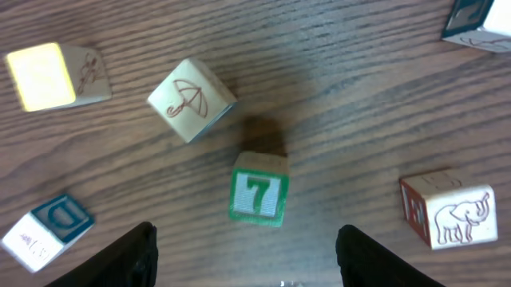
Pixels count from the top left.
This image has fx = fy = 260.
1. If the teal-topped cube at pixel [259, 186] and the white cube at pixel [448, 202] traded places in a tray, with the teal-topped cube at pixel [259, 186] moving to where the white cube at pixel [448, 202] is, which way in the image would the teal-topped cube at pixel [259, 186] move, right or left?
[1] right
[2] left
[1]
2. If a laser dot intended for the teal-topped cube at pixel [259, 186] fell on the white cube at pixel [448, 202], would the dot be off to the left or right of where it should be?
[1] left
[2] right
[2]
